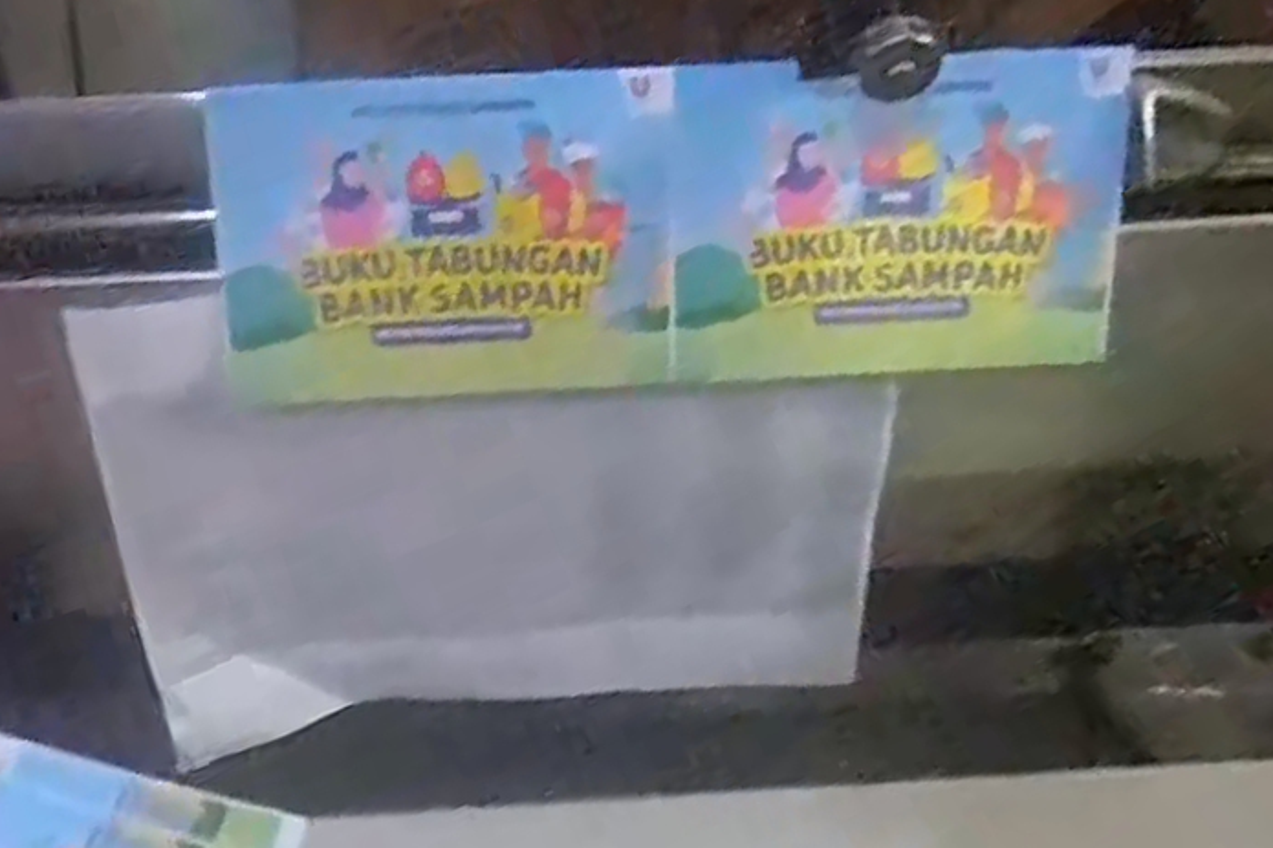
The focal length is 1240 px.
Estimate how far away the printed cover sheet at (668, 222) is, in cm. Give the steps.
Edge pixels: (218, 245), (1119, 204)
Real size ≈ 30.8 cm
Size in the image = √((1119 - 218)² + (245 - 204)²) = 902 px
Distance = focal length × real size / size in the image = 1240 × 30.8 / 902 = 42.3 cm
